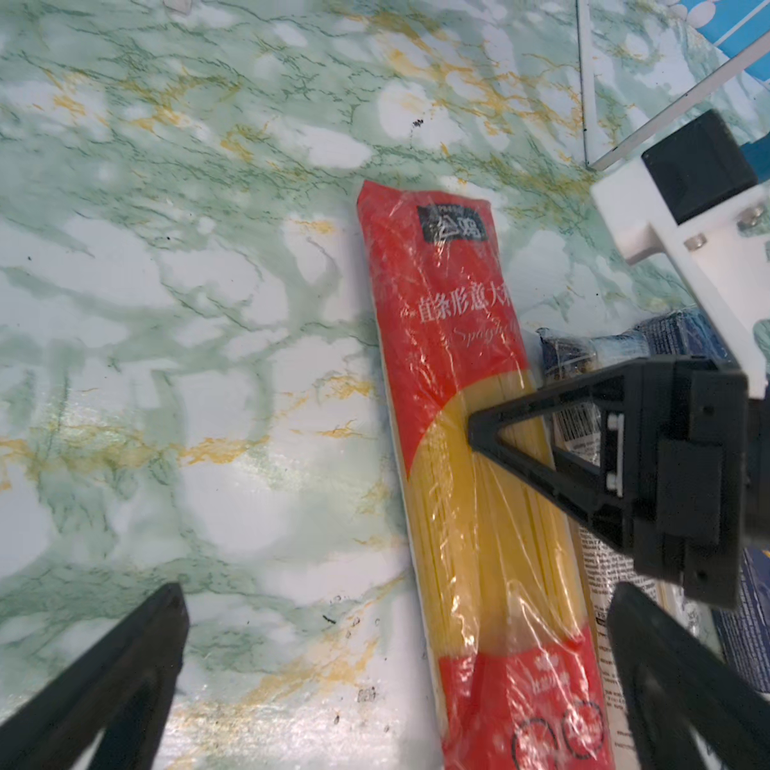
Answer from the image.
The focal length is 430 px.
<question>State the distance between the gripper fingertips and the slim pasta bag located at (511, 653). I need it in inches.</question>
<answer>4.9in.</answer>
